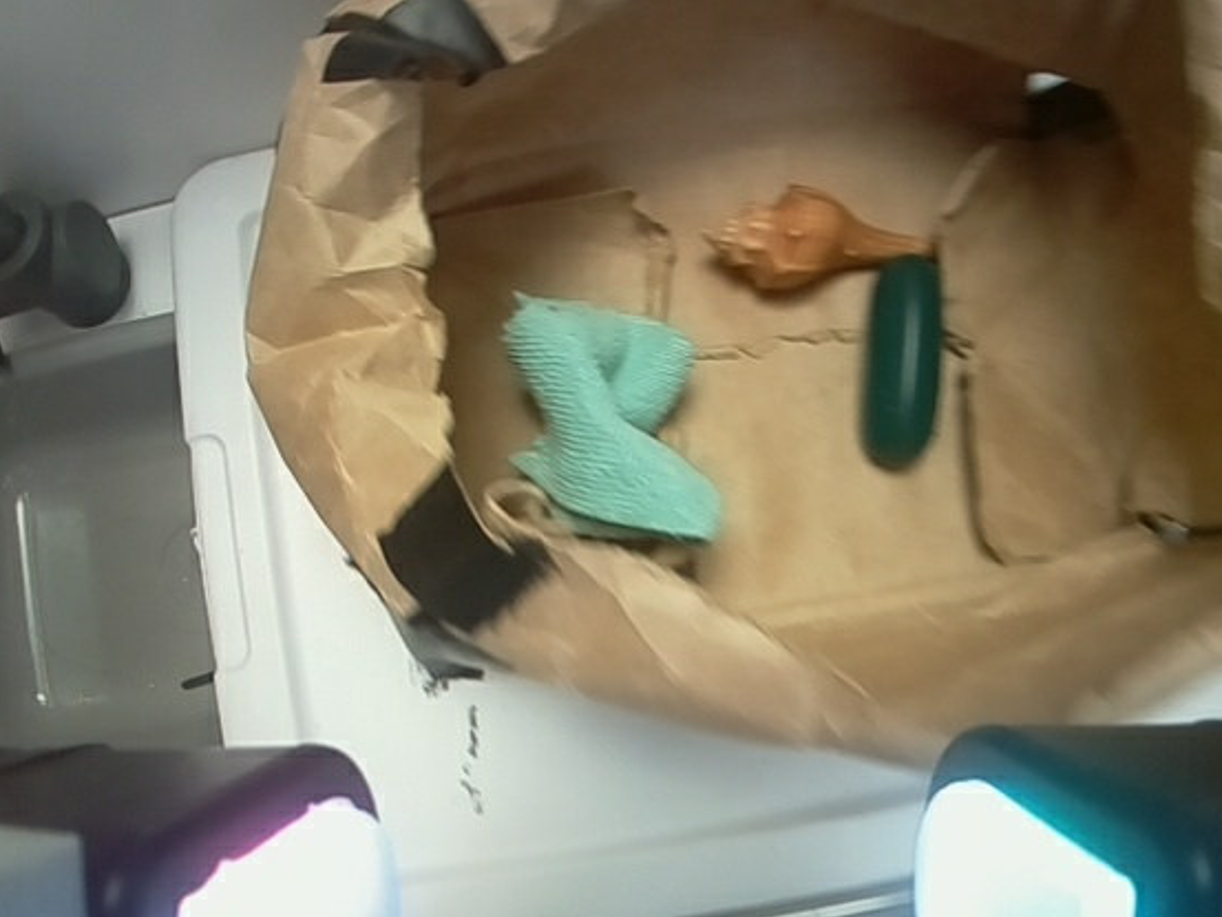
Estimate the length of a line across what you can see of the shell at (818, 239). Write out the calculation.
Physical span ~ 3.1 cm
Opposite edges: (802, 187), (830, 278)
Span in the image = sqrt((830 - 802)**2 + (278 - 187)**2) = 95 px
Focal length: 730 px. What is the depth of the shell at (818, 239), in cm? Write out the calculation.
Depth = focal length * physical span / span in the image = 730 * 3.1 / 95 = 23.8 cm
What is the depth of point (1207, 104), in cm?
15.5
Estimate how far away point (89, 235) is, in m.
0.250
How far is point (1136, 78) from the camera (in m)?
0.182
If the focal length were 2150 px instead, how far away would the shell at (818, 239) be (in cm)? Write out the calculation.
Depth = focal length * physical span / span in the image = 2150 * 3.1 / 95 = 70.2 cm
